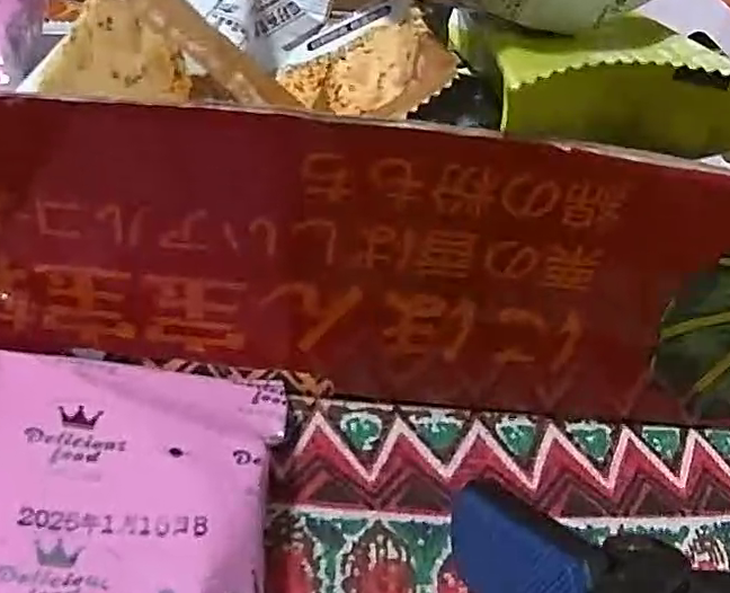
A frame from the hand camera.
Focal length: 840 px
Prompt: What is the distance between the camera and point (382, 135) in cm? Leave out the unit.
Response: 13.5

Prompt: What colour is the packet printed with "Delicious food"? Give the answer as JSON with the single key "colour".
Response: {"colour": "pink"}

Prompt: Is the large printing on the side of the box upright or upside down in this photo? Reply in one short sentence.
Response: The printing on the box is upside down.

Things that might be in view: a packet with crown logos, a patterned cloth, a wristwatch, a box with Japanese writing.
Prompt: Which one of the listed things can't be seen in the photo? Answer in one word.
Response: Wristwatch

Prompt: Tell me how far into the scene point (525, 177) sits, measured from the camera. Report lengths in cm. Leave out the unit.
Response: 14.1

Prompt: what is distance between the red snack box at pixel (180, 247) and point (633, 167)
Report lengths in cm. Leave out the unit.
Response: 8.3

Prompt: Estimate the camera's range to the red snack box at pixel (180, 247). Report lengths in cm. Leave out the unit.
Response: 15.0

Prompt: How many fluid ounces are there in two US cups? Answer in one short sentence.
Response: Two US cups hold 16 US fluid ounces.

